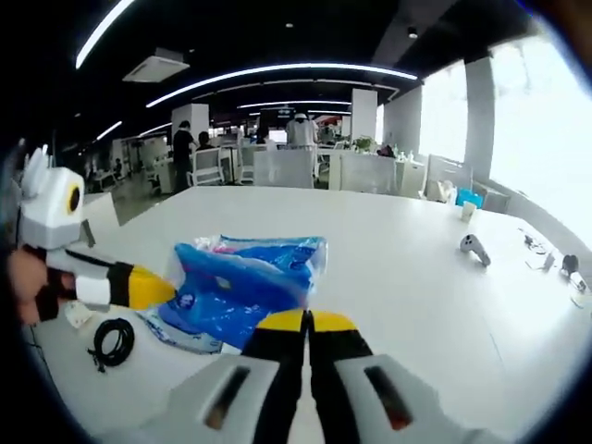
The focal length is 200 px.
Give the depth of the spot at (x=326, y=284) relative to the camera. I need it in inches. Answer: 14.4 inches
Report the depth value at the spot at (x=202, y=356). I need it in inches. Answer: 8.1 inches
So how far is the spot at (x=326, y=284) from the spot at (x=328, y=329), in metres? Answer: 0.289 metres
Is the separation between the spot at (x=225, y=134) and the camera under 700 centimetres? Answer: yep
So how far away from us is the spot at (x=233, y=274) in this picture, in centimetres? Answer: 13.6 centimetres
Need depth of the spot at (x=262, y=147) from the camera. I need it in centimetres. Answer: 238.3 centimetres
